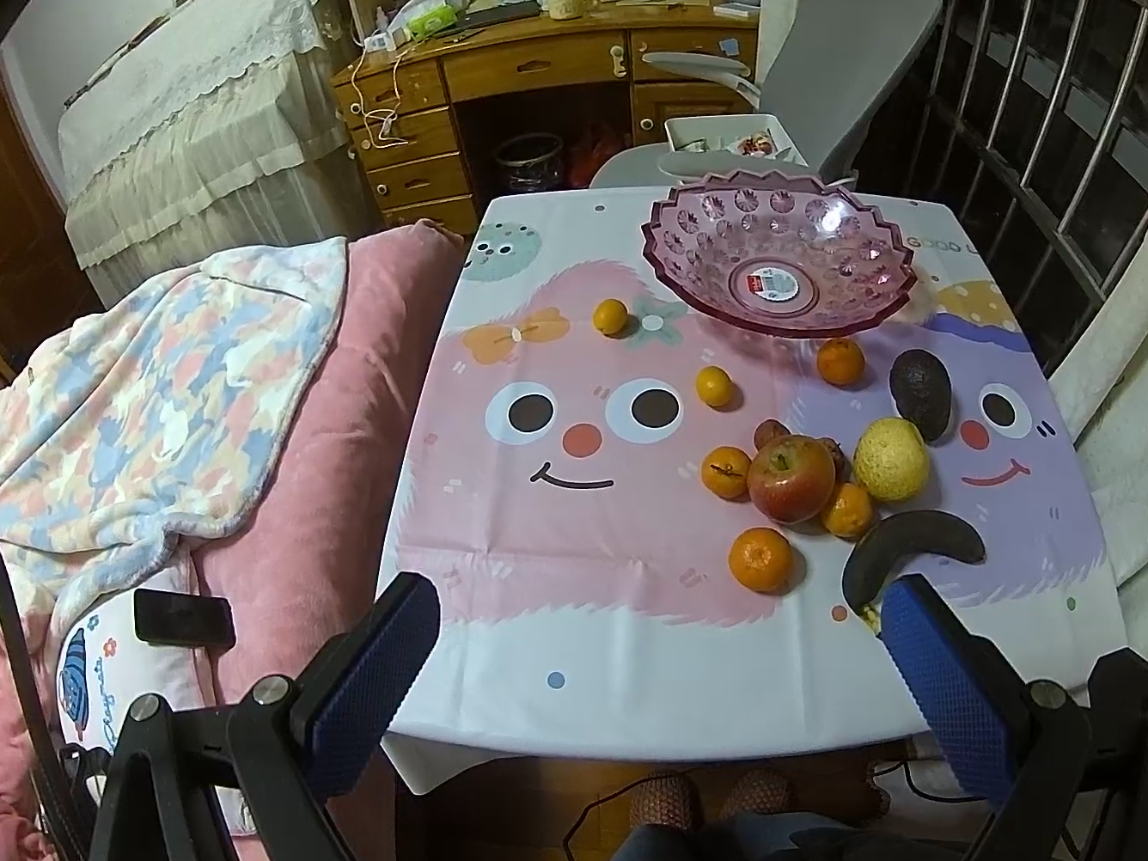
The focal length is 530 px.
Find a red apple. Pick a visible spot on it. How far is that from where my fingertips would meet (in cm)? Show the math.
Where the fingertips would meet: pixel (653, 567), depth: about 13.1 cm
Red apple: pixel (793, 472), depth: about 36.2 cm
Ahead = object depth - fingertip depth = 36.2 - 13.1 = 23.1 cm
Right of the fingertips: about 9.7 cm
Down from the fingertips: about -0.5 cm
Distance = sqrt(ahead^2 + right^2 + down^2) = sqrt(23.1^2 + 9.7^2 + (-0.5)^2) = 25.1 cm
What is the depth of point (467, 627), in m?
0.367
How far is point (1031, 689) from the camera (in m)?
0.066
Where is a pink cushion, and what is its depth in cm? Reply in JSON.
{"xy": [296, 577], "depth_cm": 52.0}
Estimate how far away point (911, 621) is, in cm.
9.6
